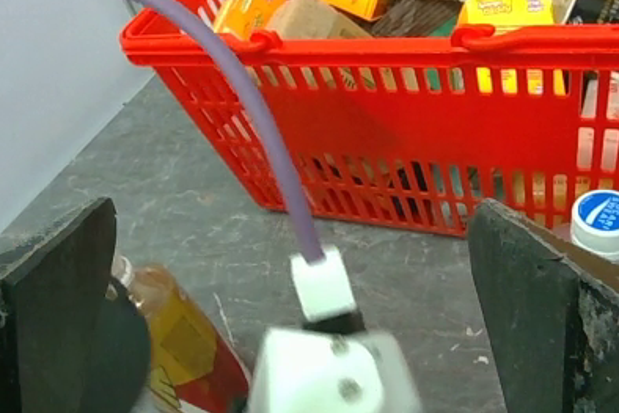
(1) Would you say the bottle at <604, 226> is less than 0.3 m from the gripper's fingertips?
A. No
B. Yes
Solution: B. Yes
